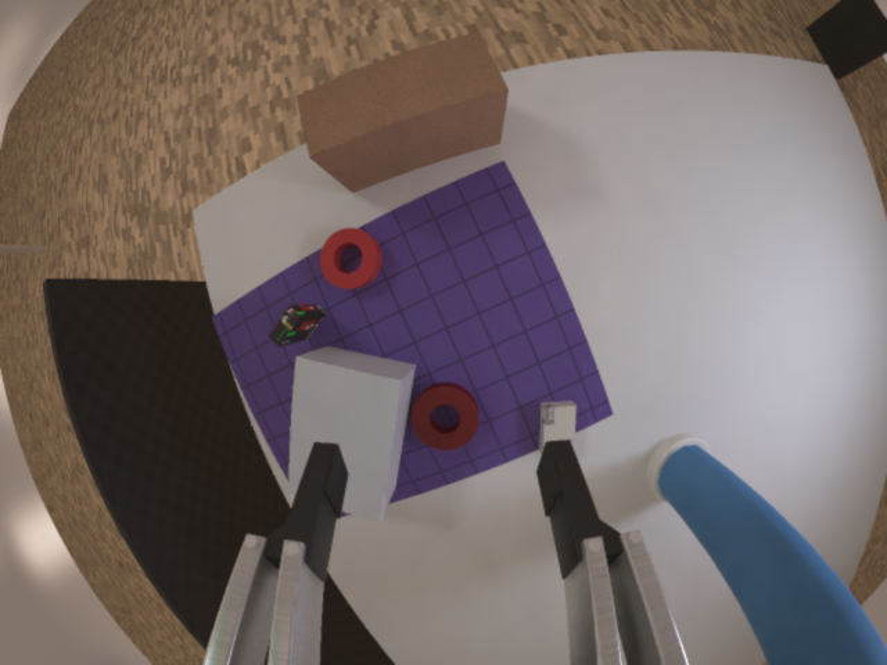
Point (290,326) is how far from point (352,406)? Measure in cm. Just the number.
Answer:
10
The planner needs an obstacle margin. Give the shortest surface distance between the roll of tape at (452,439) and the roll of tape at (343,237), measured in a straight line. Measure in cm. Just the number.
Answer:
13
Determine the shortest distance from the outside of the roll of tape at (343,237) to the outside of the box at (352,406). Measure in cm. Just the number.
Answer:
7
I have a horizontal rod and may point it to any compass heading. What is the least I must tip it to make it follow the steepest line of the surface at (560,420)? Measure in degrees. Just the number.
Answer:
0
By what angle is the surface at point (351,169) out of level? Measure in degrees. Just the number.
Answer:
90
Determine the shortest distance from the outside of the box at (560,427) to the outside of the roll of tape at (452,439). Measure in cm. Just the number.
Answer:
7
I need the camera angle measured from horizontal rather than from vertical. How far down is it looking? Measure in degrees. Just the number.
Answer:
83
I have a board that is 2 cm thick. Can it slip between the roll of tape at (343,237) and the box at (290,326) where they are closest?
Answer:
yes
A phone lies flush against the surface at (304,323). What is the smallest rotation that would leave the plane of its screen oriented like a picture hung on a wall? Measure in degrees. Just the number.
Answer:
1
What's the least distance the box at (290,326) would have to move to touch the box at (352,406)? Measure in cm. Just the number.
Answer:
2
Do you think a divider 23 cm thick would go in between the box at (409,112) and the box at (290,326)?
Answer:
no
